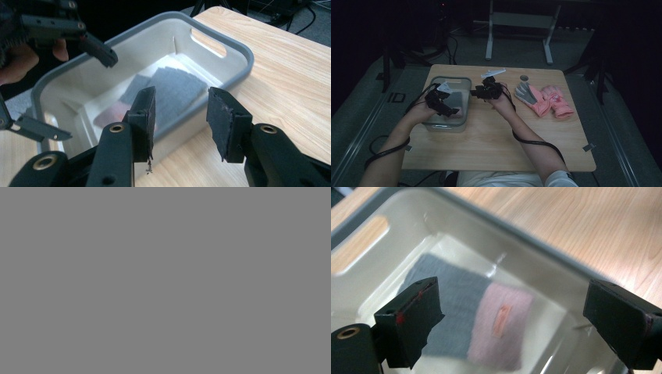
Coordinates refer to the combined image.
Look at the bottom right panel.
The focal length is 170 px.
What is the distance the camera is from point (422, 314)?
77mm

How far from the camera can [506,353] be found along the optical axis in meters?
0.188

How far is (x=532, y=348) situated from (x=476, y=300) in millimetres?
85

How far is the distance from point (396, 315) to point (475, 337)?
145 millimetres

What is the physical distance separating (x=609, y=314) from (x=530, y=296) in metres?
0.133

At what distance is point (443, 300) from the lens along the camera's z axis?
0.670ft

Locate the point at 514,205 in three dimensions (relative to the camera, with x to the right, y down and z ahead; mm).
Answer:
(28, -119, 267)

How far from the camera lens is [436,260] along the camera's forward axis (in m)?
0.214

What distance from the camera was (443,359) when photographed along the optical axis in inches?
7.68

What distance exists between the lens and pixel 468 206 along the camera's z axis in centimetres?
16.3

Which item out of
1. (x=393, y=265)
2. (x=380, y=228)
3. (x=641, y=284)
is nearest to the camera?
(x=641, y=284)

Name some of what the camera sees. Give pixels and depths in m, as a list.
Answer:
- glove (465, 318): 0.201 m

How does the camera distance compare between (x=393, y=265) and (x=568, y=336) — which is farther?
(x=393, y=265)

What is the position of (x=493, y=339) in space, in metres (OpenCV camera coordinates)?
(-0.003, 0.066, 0.192)

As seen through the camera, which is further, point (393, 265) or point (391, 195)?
point (393, 265)

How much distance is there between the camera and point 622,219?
241 mm

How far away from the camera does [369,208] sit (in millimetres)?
174

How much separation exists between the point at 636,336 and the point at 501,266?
173mm
